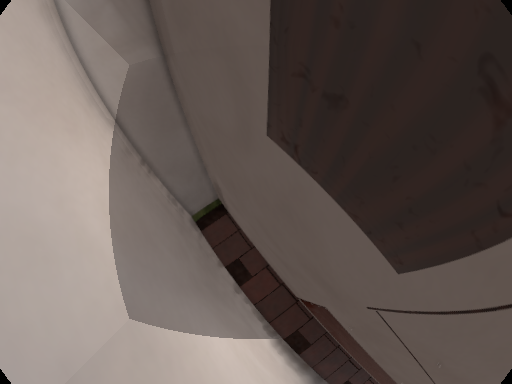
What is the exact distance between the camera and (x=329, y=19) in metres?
0.114

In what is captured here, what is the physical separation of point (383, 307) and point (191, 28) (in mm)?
810

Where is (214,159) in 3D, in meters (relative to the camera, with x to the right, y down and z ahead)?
(-0.216, -0.169, 0.950)

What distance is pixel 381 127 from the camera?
0.492 feet

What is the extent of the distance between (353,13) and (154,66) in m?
0.880

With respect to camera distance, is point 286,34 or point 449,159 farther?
point 286,34

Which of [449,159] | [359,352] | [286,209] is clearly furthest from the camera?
[359,352]

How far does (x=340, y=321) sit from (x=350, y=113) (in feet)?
3.160

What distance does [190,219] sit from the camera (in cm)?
162.2

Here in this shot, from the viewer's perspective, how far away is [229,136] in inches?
21.59

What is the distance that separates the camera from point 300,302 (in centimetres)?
146.6

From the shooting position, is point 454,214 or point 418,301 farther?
point 418,301

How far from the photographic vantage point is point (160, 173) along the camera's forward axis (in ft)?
3.834

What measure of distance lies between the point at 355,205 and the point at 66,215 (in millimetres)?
412

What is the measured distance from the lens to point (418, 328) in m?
0.213

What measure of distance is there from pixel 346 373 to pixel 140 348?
6.903 ft

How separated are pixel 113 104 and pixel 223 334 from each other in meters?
1.009

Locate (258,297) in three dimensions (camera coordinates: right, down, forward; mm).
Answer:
(22, 948, 1502)

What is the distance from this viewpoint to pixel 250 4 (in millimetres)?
162

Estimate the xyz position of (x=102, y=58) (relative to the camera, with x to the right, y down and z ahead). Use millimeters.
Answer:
(-625, -543, 437)

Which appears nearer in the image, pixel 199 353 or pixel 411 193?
pixel 411 193

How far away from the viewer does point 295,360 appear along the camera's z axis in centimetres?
90.9

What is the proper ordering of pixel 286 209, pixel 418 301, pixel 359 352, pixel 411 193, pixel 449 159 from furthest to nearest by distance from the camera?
pixel 359 352
pixel 286 209
pixel 418 301
pixel 411 193
pixel 449 159
